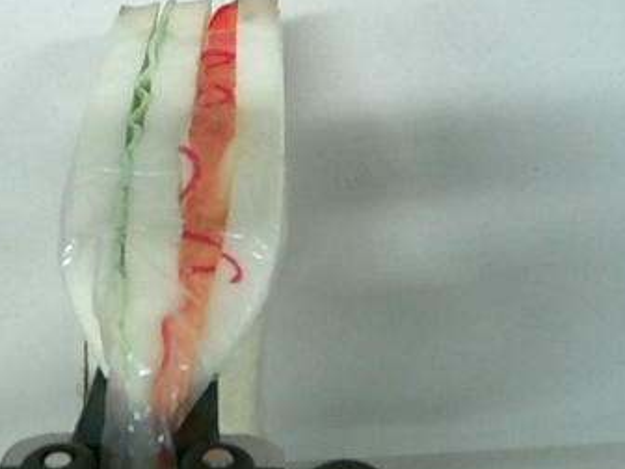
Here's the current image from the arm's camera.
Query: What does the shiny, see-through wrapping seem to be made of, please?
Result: Clear plastic film
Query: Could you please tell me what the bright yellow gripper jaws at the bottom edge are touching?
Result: The gripper parts at the bottom edge are actually black and grey, not bright yellow.
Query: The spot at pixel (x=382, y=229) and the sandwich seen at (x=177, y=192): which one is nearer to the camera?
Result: sandwich seen at (x=177, y=192)
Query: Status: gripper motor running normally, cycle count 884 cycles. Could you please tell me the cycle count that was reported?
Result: 884 cycles
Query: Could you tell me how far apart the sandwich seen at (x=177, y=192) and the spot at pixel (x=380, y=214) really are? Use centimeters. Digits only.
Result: 12.9
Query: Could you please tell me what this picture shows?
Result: It shows what looks like a layered sandwich with green and red-orange fillings, seen up close against a pale background.
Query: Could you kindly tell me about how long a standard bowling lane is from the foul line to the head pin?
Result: It is about 18 metres, or 60 feet, long.
